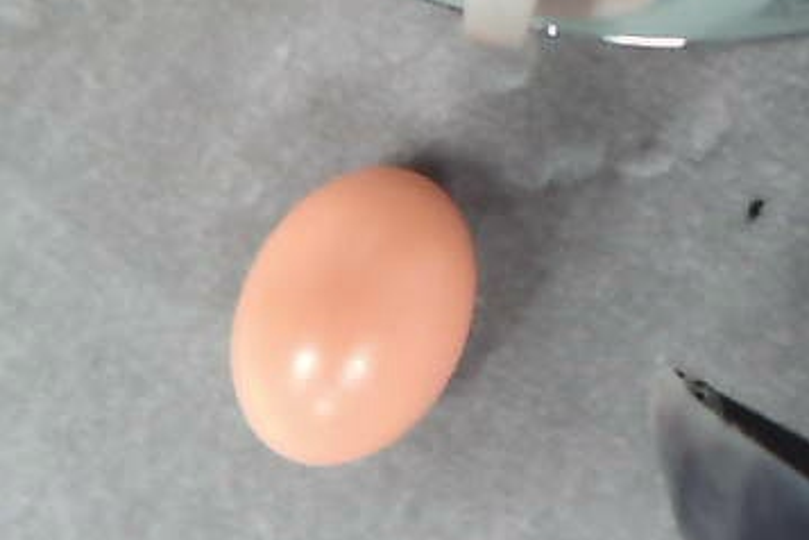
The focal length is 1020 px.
forward reach from the jaw tips to the egg @ (354, 318)	5 cm
